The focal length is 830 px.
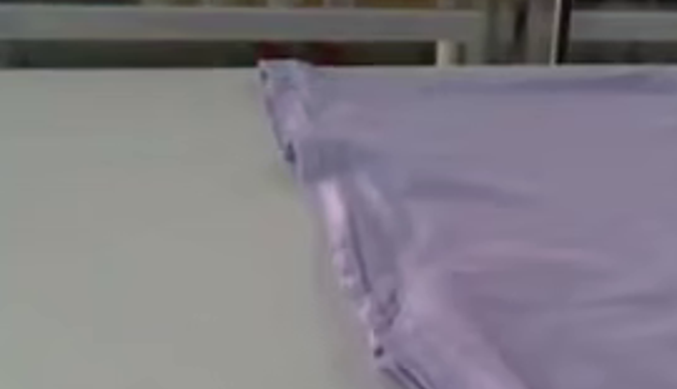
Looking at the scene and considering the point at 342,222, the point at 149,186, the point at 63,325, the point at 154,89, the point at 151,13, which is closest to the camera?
the point at 63,325

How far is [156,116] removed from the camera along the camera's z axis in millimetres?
505

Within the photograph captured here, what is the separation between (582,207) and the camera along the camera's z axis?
39.5cm

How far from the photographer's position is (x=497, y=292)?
0.322 meters

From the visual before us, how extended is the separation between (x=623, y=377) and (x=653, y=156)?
0.226m

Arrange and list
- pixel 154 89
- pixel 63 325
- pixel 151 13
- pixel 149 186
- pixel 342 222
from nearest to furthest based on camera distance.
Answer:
pixel 63 325 < pixel 342 222 < pixel 149 186 < pixel 154 89 < pixel 151 13

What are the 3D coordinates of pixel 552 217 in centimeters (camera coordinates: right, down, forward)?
(10.2, 1.0, 38.5)

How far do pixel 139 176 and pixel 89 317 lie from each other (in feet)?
0.408

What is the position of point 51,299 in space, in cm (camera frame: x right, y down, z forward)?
(-10.4, 4.0, 32.8)

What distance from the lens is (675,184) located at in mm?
424

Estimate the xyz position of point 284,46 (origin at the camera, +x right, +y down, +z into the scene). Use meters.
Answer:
(-0.070, -0.207, 1.241)

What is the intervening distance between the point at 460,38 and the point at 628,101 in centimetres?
57.5

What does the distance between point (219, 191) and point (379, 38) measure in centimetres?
72.1

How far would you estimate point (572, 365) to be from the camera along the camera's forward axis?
276 mm

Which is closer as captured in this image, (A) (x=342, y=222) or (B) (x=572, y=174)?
(A) (x=342, y=222)

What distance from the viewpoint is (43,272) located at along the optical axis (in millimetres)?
347

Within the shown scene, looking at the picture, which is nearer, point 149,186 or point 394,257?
point 394,257

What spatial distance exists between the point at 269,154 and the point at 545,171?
0.147m

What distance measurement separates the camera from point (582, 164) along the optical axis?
447 mm

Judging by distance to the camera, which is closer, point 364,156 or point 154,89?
point 364,156

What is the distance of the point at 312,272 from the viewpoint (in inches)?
13.63

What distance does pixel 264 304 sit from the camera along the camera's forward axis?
1.065 feet

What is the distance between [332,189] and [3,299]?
0.144 meters
